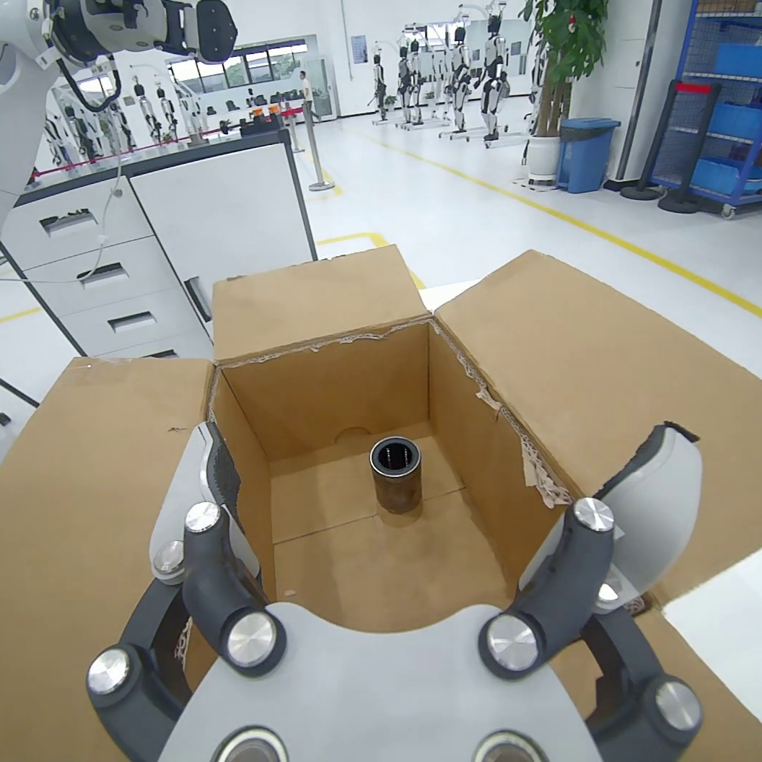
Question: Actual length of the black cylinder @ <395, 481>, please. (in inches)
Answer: I'd guess 3.2in.

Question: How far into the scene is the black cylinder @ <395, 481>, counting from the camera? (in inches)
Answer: 13.4in from the camera.

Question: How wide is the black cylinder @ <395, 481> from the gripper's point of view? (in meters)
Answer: 0.048m or so.

